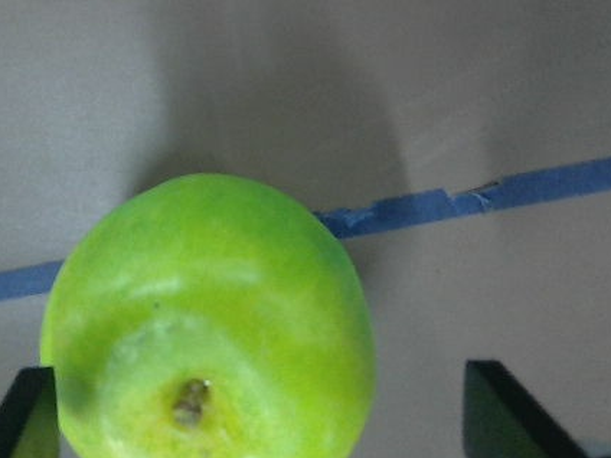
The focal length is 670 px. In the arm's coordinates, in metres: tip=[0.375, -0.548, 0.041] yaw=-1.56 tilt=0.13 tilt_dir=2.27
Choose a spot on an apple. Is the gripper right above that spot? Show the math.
Apple: pixel (208, 339)
Spot straight below the gripper: (255, 379)
Gap right in the picture ≈ -0.010 m
Gap up in the picture ≈ 0.018 m
Picture right, in the arm's axes = (cos(yaw), sin(yaw)) = (cos(-1.56), sin(-1.56)) = (0.011, -1.000)
Picture up, in the arm's axes = (-sin(yaw), cos(yaw)) = (1.000, 0.011)
Move = gap right · picture right + gap up · picture up = -0.010 · (0.011, -1.000) + 0.018 · (1.000, 0.011) = (0.018, 0.010) m
Goal = tip + move = (0.375, -0.548) + (0.018, 0.010) = (0.393, -0.538) m
Length of the move = √(0.018² + 0.010²) = 0.021 m
Lined up (within 0.02 m)? 0.021 ≥ 0.02, so no
